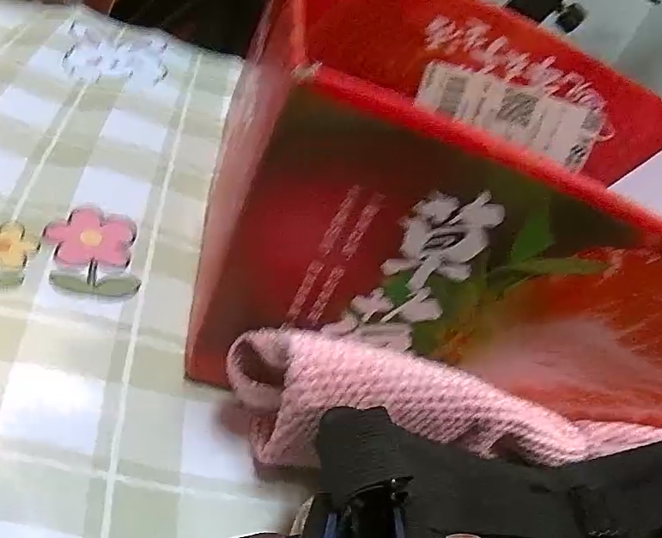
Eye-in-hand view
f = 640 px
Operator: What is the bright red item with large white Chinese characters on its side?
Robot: A cardboard box
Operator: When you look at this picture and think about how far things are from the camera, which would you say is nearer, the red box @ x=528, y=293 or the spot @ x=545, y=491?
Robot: spot @ x=545, y=491
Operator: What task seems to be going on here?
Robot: The gripper seems to be handling a pink cloth beside a box on a table.
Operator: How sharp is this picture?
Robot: Somewhat blurry and grainy
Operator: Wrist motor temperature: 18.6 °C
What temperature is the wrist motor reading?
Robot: 18.6 °C
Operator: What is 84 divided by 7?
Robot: 12
